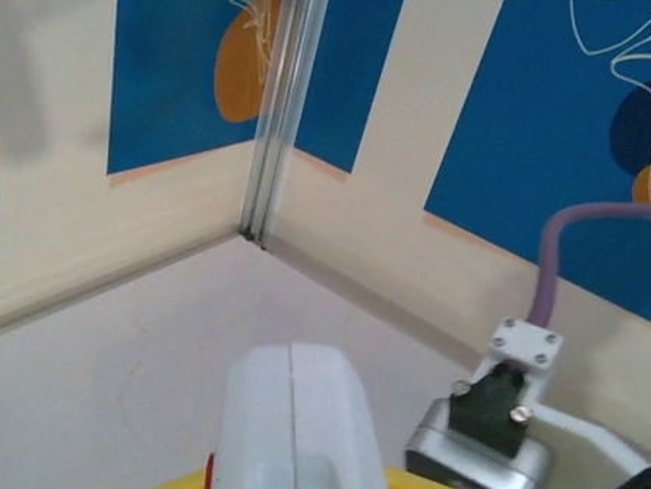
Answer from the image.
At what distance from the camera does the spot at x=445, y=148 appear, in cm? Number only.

69.8

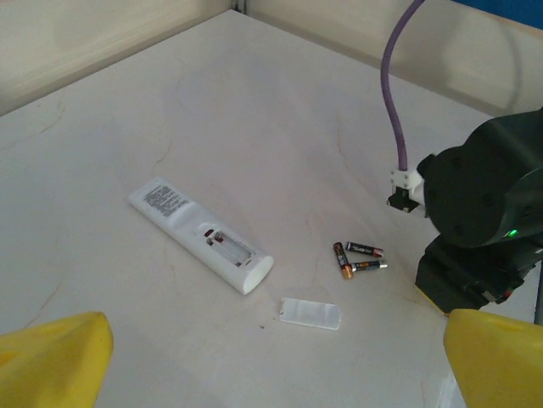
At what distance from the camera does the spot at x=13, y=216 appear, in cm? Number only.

36.7

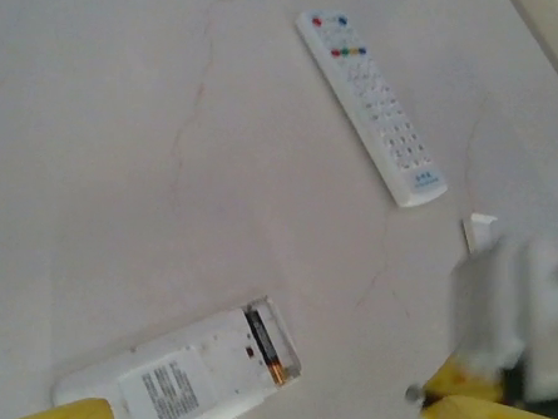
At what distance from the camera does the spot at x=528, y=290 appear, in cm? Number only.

14.8

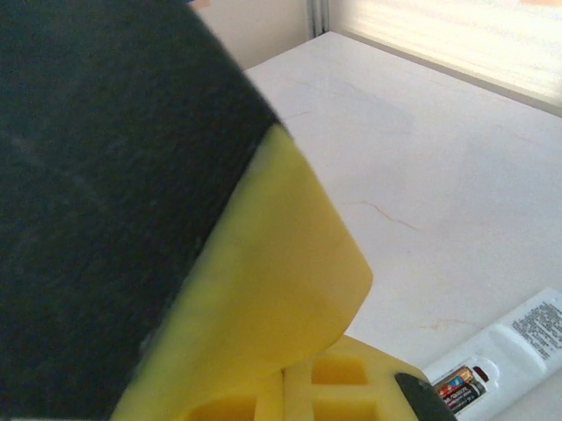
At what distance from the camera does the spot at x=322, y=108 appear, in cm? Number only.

55.1

